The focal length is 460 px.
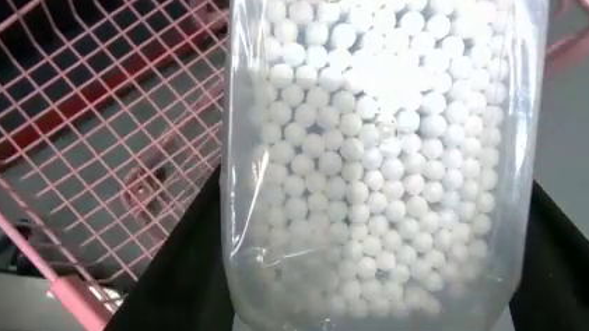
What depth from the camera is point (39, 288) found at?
81.0cm

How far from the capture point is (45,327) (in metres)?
0.811

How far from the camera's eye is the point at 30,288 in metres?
0.812

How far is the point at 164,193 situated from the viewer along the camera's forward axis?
103.7 centimetres

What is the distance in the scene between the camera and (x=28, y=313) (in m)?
0.809

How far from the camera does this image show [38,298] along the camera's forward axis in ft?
2.666
